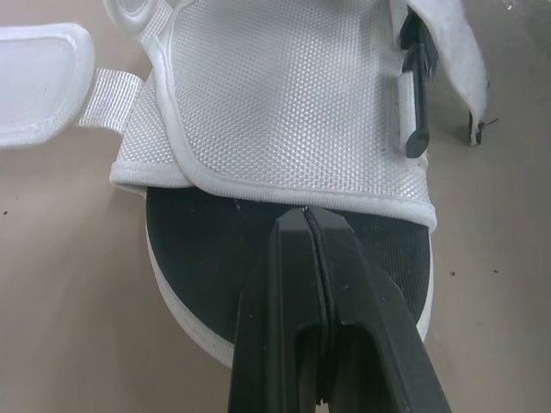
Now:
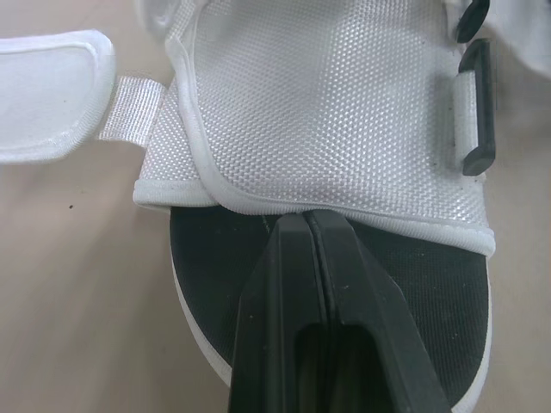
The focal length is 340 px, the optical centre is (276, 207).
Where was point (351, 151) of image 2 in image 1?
[311, 140]
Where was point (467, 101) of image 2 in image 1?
[408, 93]
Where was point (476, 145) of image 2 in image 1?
[414, 130]
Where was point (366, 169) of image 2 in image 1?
[323, 155]
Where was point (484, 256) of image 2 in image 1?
[427, 228]
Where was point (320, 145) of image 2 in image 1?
[284, 135]
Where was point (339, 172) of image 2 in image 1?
[300, 158]
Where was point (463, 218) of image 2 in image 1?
[408, 194]
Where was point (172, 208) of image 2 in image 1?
[148, 189]
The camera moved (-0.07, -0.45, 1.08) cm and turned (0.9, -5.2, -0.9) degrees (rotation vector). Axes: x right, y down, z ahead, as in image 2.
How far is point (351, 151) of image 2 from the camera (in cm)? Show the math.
Match in image 1: (311, 140)
Lens distortion: small
With the camera's turn undone = (311, 140) rotated by (-0.9, 5.2, 0.9) degrees = (343, 145)
Parallax in x = 343 - 351 = -8 px, too small to triangulate
Depth by eye ~ 9.3 cm
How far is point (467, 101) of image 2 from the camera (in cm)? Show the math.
Match in image 1: (408, 93)
Lens distortion: small
With the camera's turn undone = (408, 93) rotated by (-0.9, 5.2, 0.9) degrees = (446, 97)
Parallax in x = 446 - 467 = -21 px
Pixels from centre = 446 - 276 = 170 px
Depth = (focal length * move right - pixels from centre * move ahead) / parallax = (340 * (-0.07) - 170 * 1.08) / (-21) = (-23.8 - 183.6) / (-21) = -207.4 / (-21) = 9.9 cm
